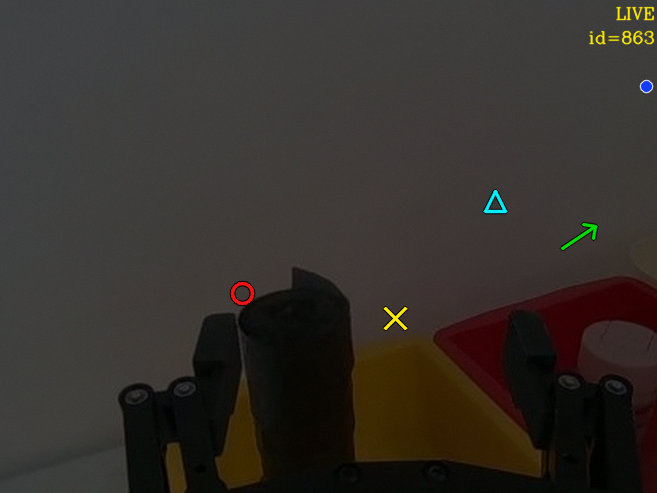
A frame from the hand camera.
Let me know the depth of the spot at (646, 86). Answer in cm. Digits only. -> 49.6
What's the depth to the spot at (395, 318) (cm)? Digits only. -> 48.6
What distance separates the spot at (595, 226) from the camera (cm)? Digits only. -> 53.4
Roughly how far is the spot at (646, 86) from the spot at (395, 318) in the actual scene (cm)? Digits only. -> 27.8
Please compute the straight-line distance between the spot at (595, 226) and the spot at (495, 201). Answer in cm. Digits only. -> 11.6
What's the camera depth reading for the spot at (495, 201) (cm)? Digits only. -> 48.4
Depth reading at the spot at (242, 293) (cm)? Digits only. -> 43.4
